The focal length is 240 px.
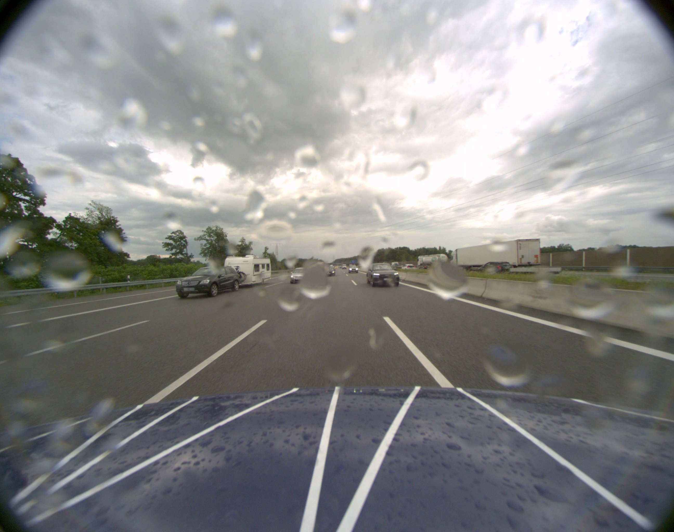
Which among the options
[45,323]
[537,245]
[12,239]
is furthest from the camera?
[537,245]

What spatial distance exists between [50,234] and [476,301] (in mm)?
32525

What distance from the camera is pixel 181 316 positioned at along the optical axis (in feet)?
28.2

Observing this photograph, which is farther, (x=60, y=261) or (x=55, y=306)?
(x=60, y=261)

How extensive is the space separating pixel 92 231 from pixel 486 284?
3224 cm

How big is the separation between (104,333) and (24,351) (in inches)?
54.0

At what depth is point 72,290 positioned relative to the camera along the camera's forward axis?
16.0 m

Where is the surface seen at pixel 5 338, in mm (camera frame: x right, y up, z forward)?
(-8862, -1868, 6303)

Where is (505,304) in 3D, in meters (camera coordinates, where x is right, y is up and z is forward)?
(6.13, -1.30, 8.69)

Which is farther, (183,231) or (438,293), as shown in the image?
(183,231)

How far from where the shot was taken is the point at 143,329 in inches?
270

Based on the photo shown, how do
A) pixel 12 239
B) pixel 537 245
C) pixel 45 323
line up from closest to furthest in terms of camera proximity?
pixel 45 323
pixel 12 239
pixel 537 245

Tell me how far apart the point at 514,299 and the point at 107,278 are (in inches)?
1113

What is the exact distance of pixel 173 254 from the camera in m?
54.1

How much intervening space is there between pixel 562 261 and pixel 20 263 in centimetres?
6410

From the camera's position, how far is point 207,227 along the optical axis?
63.1 meters

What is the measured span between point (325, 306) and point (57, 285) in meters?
21.4

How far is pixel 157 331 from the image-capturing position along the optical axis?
6.60 m

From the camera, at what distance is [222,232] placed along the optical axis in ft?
186

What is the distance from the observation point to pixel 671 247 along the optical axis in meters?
26.1

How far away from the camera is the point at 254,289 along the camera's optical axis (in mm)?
18075

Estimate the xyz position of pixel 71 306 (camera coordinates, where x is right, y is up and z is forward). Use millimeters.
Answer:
(-13552, -1930, 12010)
